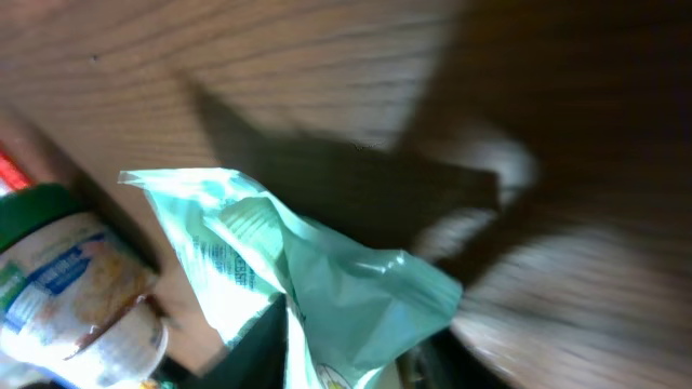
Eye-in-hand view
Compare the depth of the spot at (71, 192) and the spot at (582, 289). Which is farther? the spot at (71, 192)
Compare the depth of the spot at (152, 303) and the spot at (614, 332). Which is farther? the spot at (152, 303)
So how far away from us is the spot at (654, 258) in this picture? 2.2 in
